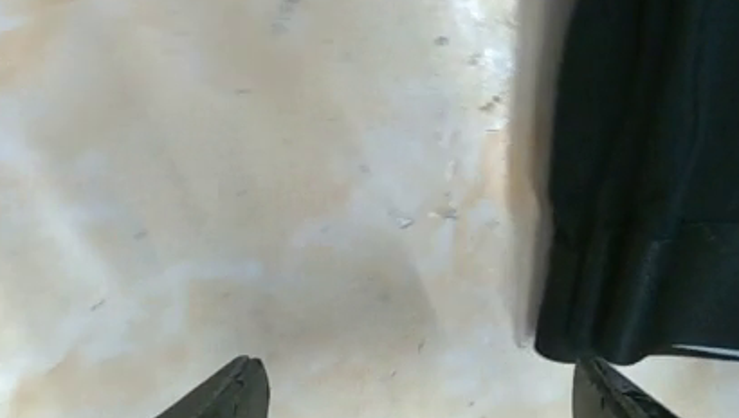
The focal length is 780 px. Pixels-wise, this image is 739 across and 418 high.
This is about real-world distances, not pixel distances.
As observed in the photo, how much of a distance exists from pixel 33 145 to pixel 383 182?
0.07 m

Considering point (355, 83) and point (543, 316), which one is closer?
point (355, 83)

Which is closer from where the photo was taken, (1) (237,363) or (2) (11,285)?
(1) (237,363)

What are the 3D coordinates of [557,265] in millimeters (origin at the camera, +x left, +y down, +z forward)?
(-47, 14, 190)

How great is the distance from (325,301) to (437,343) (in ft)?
0.10

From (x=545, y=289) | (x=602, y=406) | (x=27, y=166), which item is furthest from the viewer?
(x=545, y=289)

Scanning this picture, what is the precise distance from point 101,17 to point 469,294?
100 mm

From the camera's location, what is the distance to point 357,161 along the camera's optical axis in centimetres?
17.5

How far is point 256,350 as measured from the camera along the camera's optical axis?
0.18 meters

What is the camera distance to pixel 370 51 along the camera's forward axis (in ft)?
0.56

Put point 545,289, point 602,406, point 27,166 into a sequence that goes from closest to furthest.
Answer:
point 602,406
point 27,166
point 545,289

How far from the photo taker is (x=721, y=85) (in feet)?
0.60

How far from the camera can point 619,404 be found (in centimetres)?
11.1

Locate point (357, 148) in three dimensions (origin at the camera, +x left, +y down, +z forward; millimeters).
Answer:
(2, -13, 174)

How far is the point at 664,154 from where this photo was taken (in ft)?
0.59

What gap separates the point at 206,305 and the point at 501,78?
83 millimetres

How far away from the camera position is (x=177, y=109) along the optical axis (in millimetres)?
165

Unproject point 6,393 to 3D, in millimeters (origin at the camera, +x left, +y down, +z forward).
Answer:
(78, 40, 170)

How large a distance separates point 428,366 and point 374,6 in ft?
0.28

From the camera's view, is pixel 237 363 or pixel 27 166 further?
pixel 27 166

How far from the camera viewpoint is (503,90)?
0.18 metres

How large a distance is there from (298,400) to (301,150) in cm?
5.9

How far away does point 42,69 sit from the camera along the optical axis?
0.16 metres
